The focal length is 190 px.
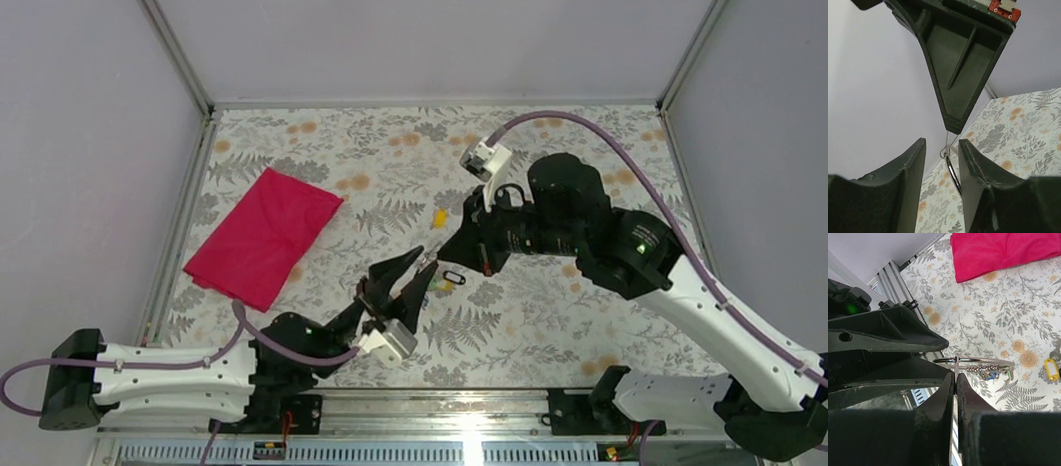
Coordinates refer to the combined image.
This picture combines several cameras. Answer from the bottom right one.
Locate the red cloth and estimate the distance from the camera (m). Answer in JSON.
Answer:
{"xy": [1009, 250], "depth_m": 0.496}

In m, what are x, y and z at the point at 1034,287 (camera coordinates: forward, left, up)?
(0.468, -0.228, 0.159)

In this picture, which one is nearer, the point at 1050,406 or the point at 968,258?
the point at 1050,406

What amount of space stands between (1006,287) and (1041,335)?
0.161 meters

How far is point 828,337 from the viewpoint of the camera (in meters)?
0.148

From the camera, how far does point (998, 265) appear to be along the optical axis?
19.98 inches

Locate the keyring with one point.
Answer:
(975,361)

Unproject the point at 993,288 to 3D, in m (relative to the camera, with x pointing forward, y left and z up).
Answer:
(0.516, -0.136, 0.169)

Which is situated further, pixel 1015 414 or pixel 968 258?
pixel 968 258

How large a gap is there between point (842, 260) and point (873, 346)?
25.82 inches

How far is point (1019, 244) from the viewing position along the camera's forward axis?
486 millimetres

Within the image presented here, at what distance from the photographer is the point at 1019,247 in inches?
19.03

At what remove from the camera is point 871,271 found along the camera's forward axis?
2.409ft

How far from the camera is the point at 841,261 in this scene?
0.663 meters

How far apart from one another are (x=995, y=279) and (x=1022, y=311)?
12.7 centimetres

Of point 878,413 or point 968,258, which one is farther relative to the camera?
point 968,258

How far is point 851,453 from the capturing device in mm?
31

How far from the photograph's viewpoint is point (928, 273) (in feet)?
2.070

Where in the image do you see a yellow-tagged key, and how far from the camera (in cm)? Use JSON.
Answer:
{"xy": [1051, 367], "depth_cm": 40.5}

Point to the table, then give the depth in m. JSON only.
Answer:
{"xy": [1028, 310], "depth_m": 0.460}

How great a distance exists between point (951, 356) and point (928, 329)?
0.356m
